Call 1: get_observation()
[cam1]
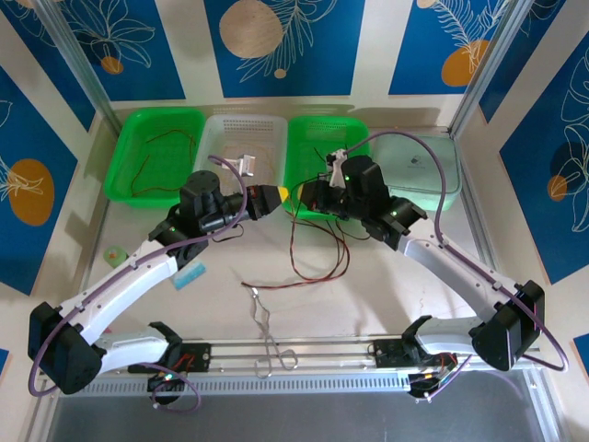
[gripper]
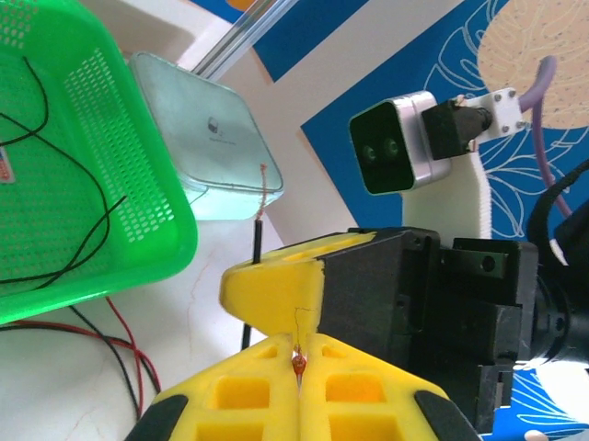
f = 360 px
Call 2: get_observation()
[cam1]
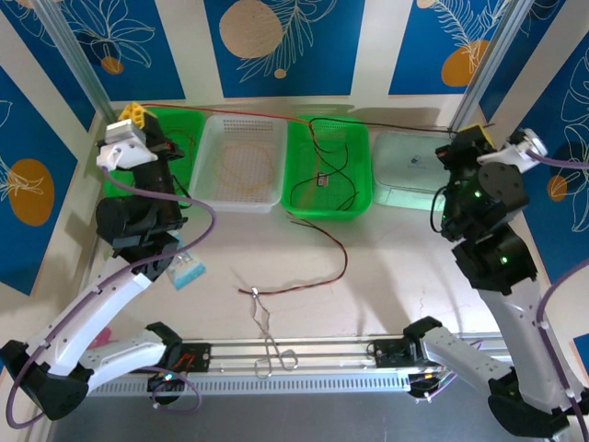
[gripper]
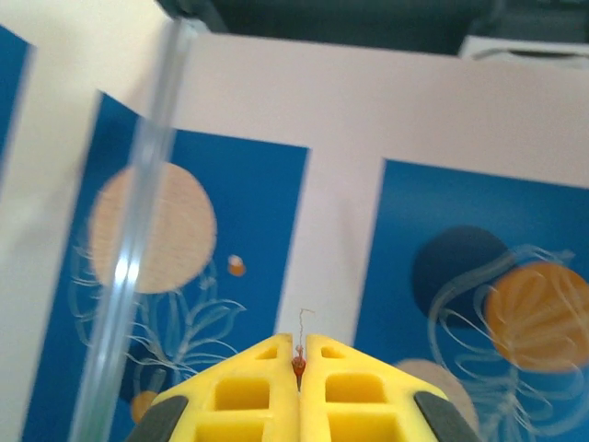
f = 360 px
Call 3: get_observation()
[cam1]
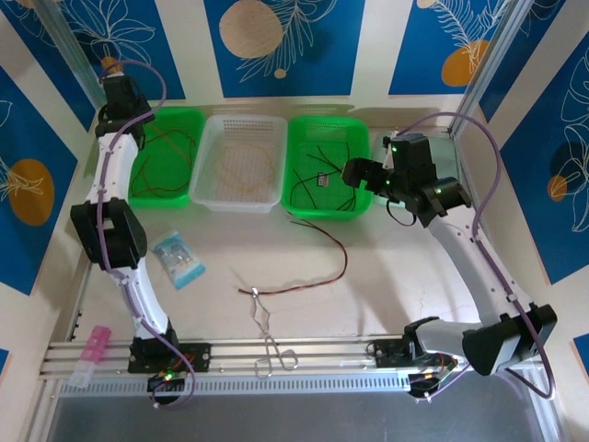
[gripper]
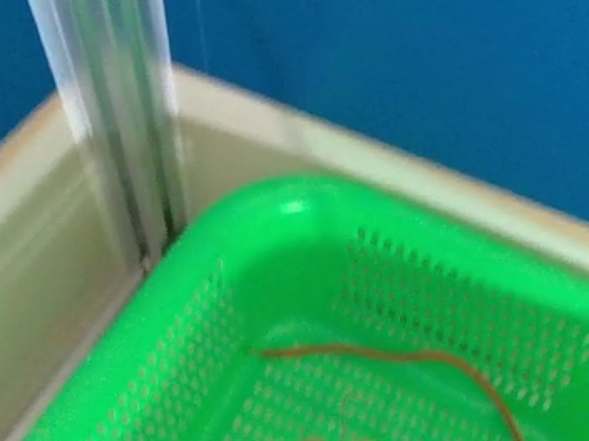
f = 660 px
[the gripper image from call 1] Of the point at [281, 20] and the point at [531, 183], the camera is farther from the point at [281, 20].
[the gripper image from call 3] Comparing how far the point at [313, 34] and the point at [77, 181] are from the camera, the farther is the point at [77, 181].
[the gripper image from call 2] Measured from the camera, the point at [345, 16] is 283.5 centimeters away.
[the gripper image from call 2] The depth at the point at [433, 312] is 55.3 centimeters.
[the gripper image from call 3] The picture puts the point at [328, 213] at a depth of 33.6 centimeters.
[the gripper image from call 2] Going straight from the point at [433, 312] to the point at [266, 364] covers 53.7 centimeters.
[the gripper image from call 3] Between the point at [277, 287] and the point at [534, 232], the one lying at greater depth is the point at [277, 287].
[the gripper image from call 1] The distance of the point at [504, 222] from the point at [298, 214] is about 38.9 centimeters.
